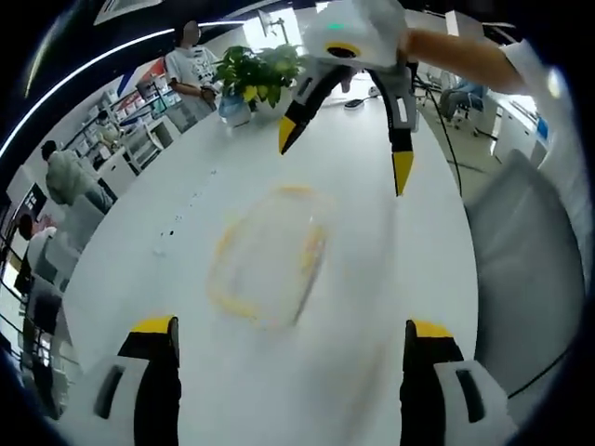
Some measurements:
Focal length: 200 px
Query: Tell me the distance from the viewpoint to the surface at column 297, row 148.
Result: 494 mm, roughly.
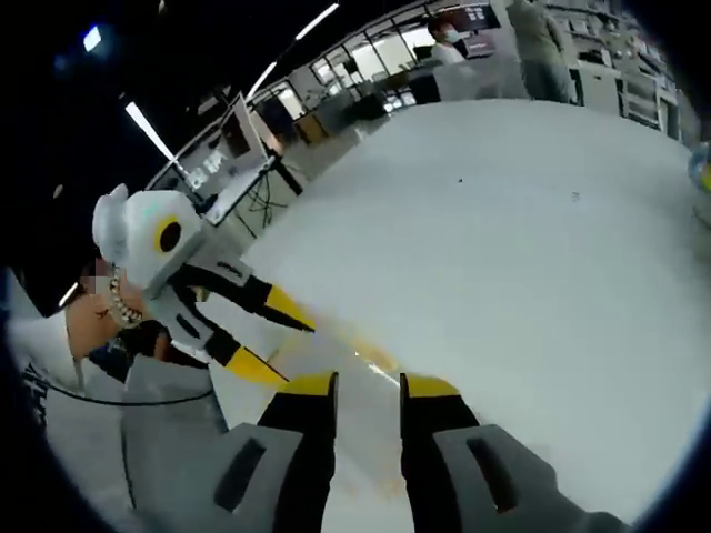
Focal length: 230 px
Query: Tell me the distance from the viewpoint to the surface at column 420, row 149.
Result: 551 mm, roughly.
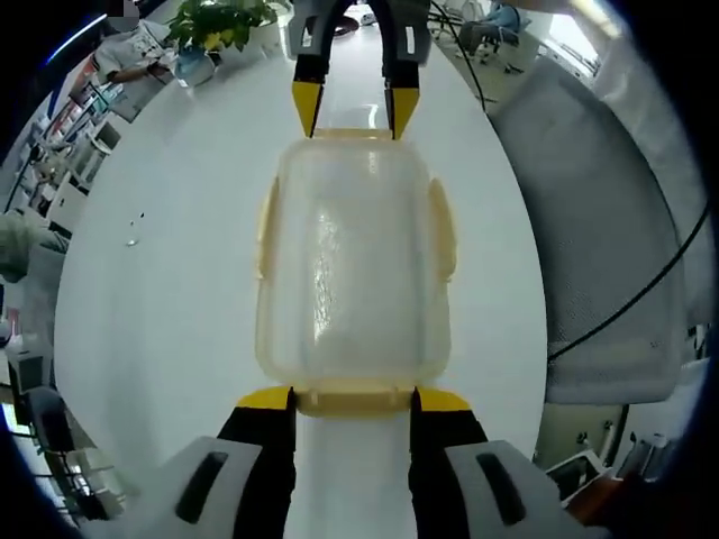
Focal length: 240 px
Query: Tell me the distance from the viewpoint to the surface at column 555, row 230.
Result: 229 mm, roughly.
